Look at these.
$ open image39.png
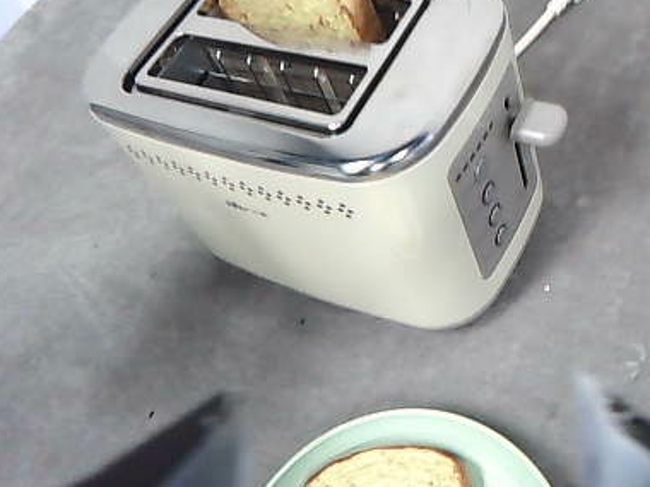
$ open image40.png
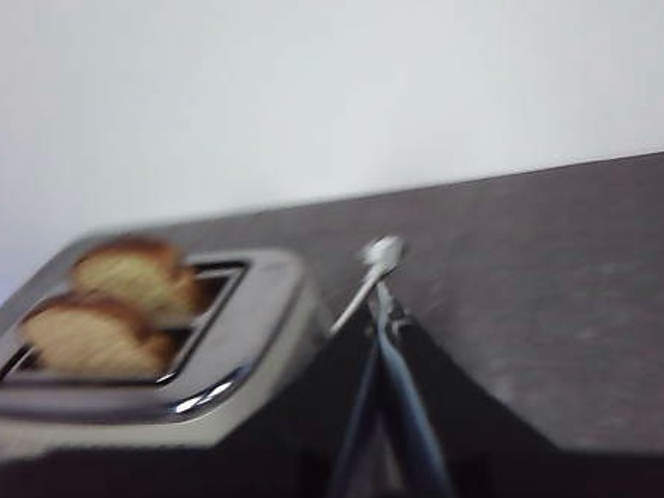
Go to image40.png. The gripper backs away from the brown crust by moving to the right.
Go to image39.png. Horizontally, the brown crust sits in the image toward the right.
